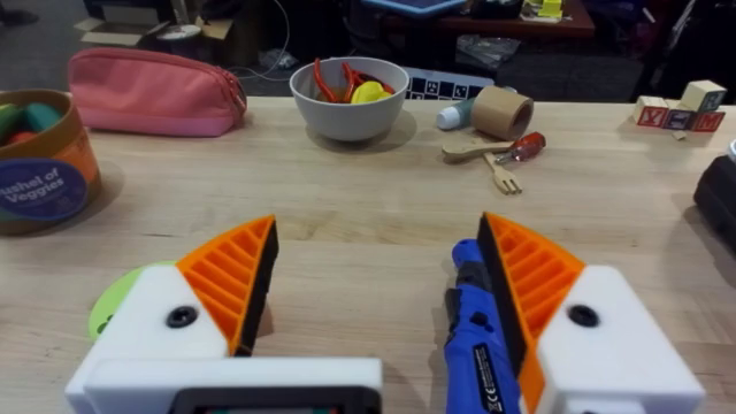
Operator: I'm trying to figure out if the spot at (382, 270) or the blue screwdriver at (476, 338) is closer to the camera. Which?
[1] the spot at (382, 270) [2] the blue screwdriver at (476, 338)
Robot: 2
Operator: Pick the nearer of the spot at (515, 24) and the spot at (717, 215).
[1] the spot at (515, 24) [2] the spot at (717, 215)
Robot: 2
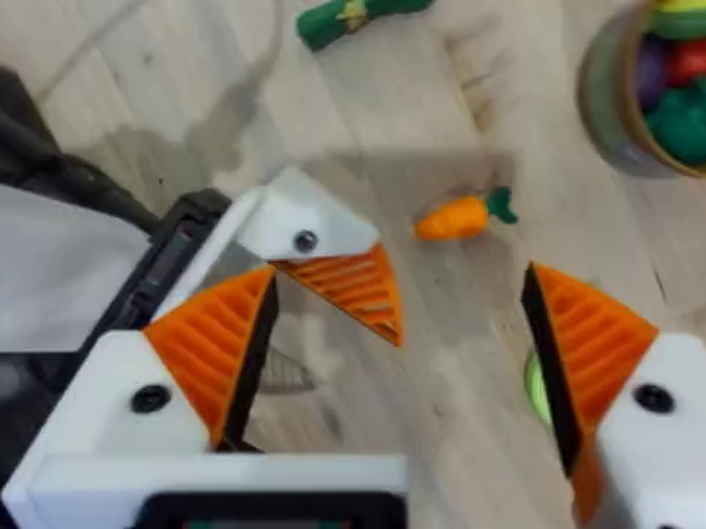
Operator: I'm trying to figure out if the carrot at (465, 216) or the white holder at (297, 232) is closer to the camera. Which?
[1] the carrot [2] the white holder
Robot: 2
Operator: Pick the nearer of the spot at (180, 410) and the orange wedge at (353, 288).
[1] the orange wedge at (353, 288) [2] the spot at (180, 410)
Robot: 2
